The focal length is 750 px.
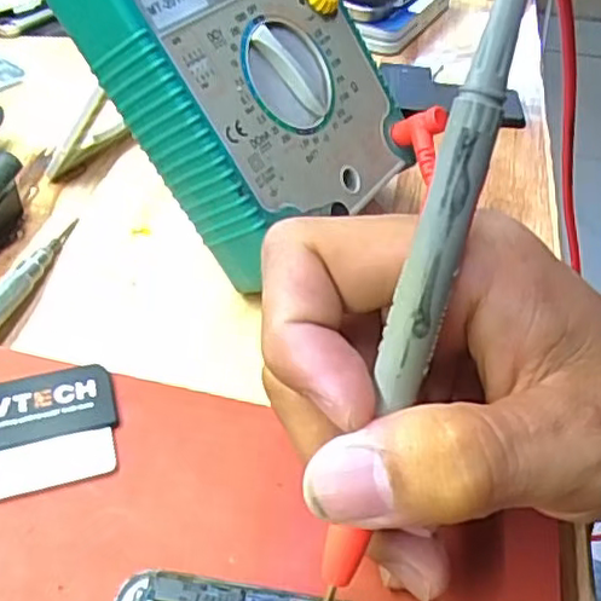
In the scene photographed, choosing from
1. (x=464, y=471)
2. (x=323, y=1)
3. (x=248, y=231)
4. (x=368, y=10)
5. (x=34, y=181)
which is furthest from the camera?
(x=368, y=10)

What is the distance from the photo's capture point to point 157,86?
0.23 metres

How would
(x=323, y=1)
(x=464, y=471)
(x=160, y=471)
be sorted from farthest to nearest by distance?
(x=323, y=1) > (x=160, y=471) > (x=464, y=471)

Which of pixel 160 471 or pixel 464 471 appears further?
pixel 160 471

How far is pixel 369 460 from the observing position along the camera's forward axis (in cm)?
14.7

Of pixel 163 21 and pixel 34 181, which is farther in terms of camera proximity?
pixel 34 181

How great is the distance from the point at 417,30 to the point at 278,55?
0.755 feet

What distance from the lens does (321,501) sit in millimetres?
149

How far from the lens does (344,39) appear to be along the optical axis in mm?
293

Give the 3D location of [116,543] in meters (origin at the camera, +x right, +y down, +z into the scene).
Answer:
(-0.048, 0.064, 0.201)

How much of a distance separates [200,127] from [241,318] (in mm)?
78

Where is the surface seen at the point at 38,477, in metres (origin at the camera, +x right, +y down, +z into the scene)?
(-0.073, 0.049, 0.213)

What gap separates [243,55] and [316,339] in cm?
13.9

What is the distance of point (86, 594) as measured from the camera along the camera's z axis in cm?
19.2

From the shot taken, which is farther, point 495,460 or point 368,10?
point 368,10

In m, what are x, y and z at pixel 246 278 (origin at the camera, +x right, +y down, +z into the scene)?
(-0.019, -0.008, 0.265)

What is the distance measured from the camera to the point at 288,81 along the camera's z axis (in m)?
0.27

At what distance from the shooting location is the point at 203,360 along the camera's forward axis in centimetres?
29.0

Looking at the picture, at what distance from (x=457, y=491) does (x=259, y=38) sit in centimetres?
18.1

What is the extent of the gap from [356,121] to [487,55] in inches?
6.10

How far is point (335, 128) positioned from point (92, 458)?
14.7 centimetres

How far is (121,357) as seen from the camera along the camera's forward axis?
307 millimetres

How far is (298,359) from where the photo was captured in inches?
5.95
